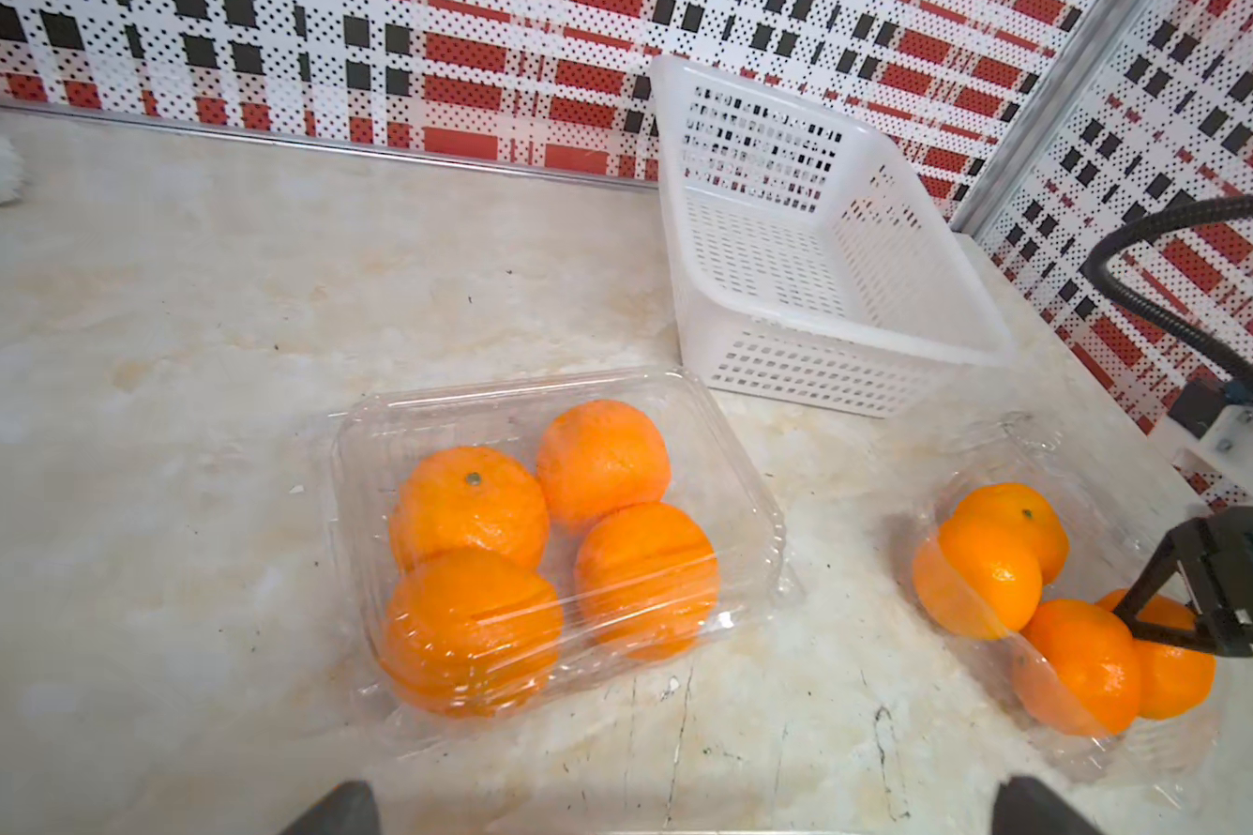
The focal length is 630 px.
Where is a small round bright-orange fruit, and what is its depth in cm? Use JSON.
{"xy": [602, 454], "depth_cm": 33.0}
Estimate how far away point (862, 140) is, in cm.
65.7
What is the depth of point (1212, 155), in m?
0.651
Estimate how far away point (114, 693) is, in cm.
25.5
